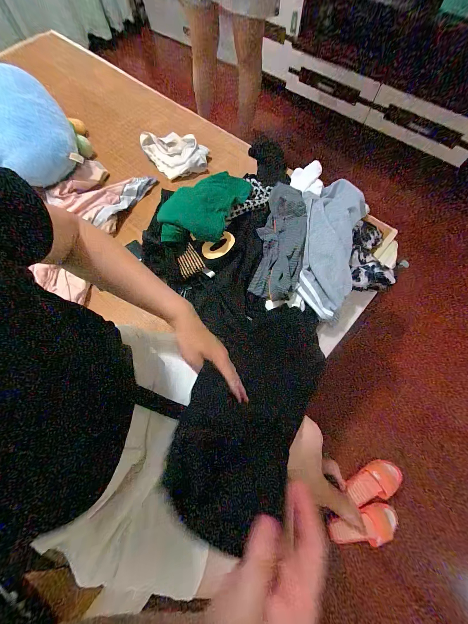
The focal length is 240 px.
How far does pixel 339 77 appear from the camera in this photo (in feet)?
4.258

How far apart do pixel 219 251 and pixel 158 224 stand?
18.3cm

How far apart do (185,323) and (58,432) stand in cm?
22.4

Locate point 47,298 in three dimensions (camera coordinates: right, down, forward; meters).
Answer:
(-0.243, -0.017, 0.312)

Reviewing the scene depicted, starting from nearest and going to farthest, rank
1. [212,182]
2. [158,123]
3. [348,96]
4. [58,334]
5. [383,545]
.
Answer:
1. [58,334]
2. [212,182]
3. [383,545]
4. [158,123]
5. [348,96]

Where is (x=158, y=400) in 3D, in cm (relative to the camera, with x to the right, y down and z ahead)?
(-12.2, 14.3, 38.5)

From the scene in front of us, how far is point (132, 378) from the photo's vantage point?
38.2 cm

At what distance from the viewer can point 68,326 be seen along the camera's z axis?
0.336 m

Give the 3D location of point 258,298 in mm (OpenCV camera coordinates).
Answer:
(59, -31, 572)

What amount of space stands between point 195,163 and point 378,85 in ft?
3.750

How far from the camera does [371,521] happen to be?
765mm

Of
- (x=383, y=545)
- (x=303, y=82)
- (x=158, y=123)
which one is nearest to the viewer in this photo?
(x=383, y=545)

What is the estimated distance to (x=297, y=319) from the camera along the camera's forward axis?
561 millimetres

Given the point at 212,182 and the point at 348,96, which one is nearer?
the point at 212,182

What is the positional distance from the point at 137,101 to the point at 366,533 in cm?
176.9

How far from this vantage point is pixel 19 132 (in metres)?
0.647

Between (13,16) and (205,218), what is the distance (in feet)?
7.742

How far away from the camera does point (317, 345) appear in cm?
57.5

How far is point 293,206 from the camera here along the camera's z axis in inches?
24.43

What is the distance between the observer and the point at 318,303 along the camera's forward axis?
55.5 centimetres

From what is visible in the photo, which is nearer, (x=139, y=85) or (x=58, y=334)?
(x=58, y=334)

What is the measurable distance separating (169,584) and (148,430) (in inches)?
8.04

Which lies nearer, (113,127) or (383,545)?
(383,545)
